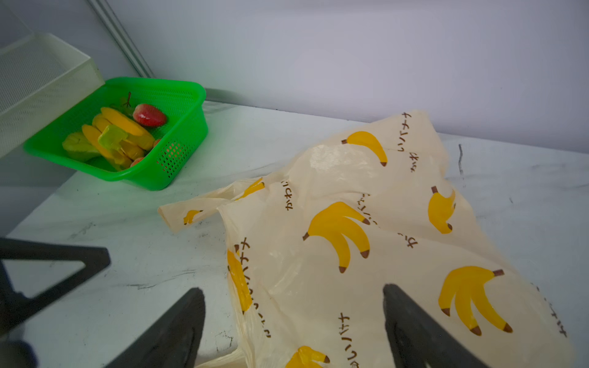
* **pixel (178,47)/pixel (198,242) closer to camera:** Pixel (198,242).
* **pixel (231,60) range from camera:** 50.6 cm.
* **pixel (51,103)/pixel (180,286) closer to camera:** Pixel (180,286).
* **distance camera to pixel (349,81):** 43.1 cm.
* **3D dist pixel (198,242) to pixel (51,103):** 37.7 cm.
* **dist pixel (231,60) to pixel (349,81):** 29.1 cm.
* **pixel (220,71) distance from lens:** 54.5 cm.
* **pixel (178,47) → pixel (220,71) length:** 12.4 cm.
